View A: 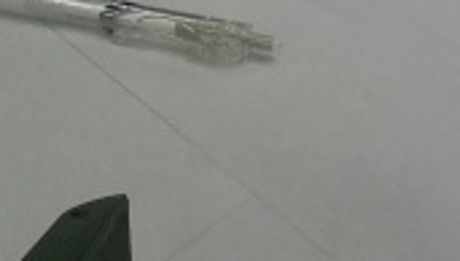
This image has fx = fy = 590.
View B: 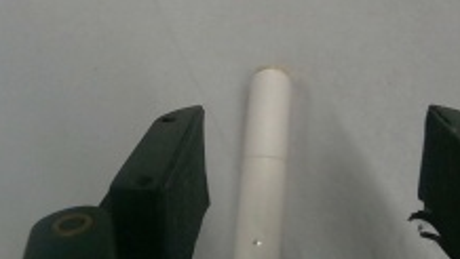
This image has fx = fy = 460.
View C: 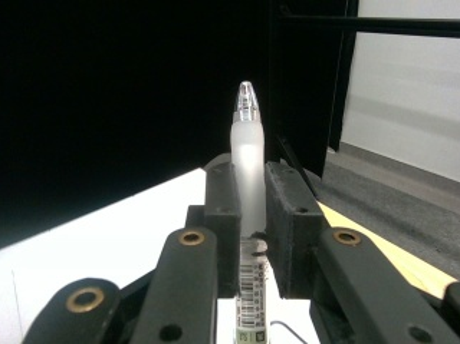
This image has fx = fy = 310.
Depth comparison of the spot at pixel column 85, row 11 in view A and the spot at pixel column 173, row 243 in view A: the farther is the spot at pixel column 85, row 11 in view A.
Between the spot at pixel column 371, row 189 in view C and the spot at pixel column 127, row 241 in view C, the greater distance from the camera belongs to the spot at pixel column 371, row 189 in view C.
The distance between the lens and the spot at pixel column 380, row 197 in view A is 17.4 centimeters.
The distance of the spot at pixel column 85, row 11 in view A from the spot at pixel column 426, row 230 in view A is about 14.5 centimeters.
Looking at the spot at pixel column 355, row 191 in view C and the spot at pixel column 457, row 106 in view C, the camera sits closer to the spot at pixel column 457, row 106 in view C.
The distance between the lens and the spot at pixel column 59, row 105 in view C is 72.5 centimeters.
